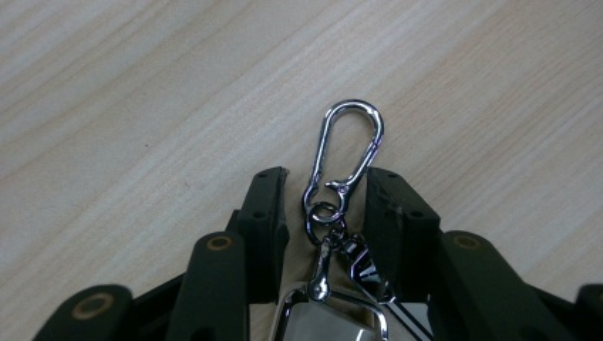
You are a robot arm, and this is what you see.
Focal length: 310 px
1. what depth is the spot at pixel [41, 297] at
~11.0 cm
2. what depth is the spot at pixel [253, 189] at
~8.3 cm
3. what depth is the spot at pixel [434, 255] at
~6.9 cm
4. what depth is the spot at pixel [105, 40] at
~11.6 cm
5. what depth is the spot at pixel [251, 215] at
~7.1 cm
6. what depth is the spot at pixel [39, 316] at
~10.9 cm
